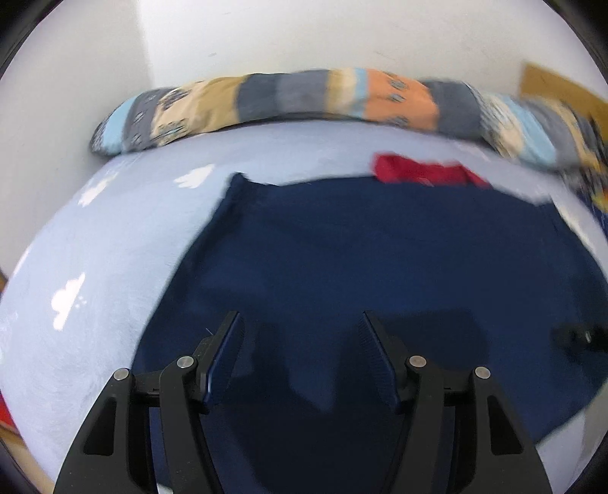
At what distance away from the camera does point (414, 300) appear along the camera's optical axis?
14.6cm

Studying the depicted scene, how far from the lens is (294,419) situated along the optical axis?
0.338 feet

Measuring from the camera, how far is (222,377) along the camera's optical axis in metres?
0.075

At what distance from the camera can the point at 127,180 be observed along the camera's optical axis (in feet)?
1.374

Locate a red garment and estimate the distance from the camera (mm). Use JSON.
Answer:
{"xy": [421, 171], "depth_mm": 281}

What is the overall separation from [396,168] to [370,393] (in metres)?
0.264

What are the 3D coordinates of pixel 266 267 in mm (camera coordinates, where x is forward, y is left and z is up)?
(173, 27, -10)

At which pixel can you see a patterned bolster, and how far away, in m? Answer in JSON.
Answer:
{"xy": [304, 98], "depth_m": 0.436}

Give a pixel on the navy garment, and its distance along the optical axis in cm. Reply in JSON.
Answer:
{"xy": [380, 247], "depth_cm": 17.8}

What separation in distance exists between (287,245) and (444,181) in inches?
9.49

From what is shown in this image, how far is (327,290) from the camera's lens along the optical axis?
158 millimetres

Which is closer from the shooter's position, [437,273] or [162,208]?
[437,273]

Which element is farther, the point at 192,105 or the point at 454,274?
the point at 192,105

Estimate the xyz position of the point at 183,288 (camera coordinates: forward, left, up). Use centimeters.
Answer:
(16.4, 9.3, -2.7)

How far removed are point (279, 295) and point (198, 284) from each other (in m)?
0.066

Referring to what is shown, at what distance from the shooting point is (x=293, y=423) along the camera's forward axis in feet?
0.333

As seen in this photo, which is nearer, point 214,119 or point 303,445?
point 303,445

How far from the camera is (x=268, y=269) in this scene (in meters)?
0.172

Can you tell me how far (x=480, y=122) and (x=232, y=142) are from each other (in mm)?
563

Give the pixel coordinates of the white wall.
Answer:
(304, 38)

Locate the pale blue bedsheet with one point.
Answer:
(94,266)

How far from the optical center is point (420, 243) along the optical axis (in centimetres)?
17.7
